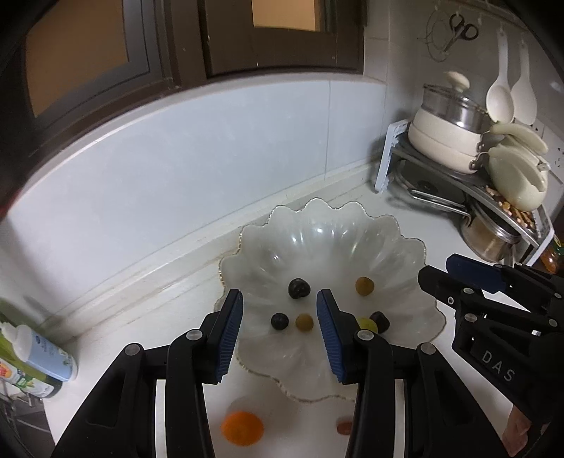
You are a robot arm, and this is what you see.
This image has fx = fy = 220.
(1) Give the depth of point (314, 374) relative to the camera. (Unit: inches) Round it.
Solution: 8
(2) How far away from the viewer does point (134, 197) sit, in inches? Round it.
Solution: 9
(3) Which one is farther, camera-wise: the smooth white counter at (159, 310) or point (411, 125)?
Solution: point (411, 125)
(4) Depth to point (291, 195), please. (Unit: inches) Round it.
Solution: 15
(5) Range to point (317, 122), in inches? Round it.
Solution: 13
